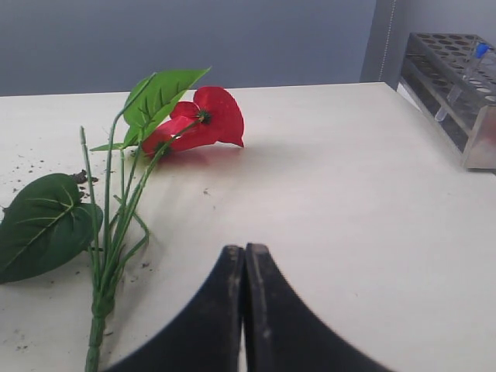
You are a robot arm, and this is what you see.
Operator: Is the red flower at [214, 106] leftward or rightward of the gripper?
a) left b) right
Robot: a
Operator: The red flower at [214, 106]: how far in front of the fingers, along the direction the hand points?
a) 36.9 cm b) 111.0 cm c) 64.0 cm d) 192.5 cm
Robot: a
